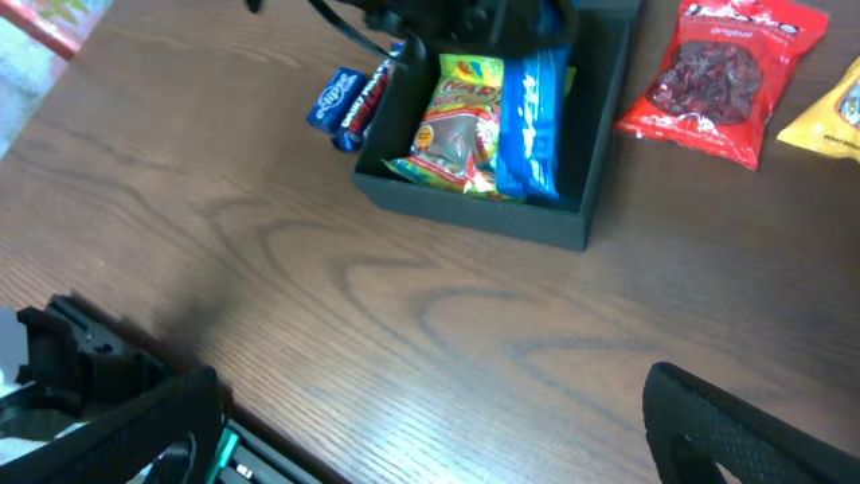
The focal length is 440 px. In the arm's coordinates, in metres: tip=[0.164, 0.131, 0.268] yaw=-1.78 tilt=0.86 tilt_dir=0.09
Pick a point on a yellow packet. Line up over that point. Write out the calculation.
Yellow packet: at (823, 132)
Spot straight below the gripper: (541, 411)
Error right in the picture: about 0.228 m
Error up in the picture: about 0.198 m
Picture right, in the arm's axes = (cos(yaw), sin(yaw)) = (cos(-1.78), sin(-1.78)) = (-0.208, -0.978)
Picture up, in the arm's axes = (-sin(yaw), cos(yaw)) = (0.978, -0.208)
Move = error right * picture right + error up * picture up = 0.228 * (-0.208, -0.978) + 0.198 * (0.978, -0.208) = (0.146, -0.264) m
Goal = tip + move = (0.164, 0.131) + (0.146, -0.264) = (0.310, -0.133) m
Distance to move = sqrt(0.146^2 + (-0.264)^2) = 0.302 m
Lined up before moving (within 0.02 m)? 0.302 >= 0.02, so no
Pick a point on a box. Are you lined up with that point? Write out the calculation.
Box: at (547, 222)
Spot straight below the gripper: (541, 411)
Error right in the picture: about 0.022 m
Error up in the picture: about 0.132 m
Picture right, in the arm's axes = (cos(yaw), sin(yaw)) = (cos(-1.78), sin(-1.78)) = (-0.208, -0.978)
Picture up, in the arm's axes = (-sin(yaw), cos(yaw)) = (0.978, -0.208)
Move = error right * picture right + error up * picture up = 0.022 * (-0.208, -0.978) + 0.132 * (0.978, -0.208) = (0.125, -0.049) m
Goal = tip + move = (0.164, 0.131) + (0.125, -0.049) = (0.289, 0.082) m
Distance to move = sqrt(0.125^2 + (-0.049)^2) = 0.134 m
Lined up (within 0.02 m)? 0.134 >= 0.02, so no
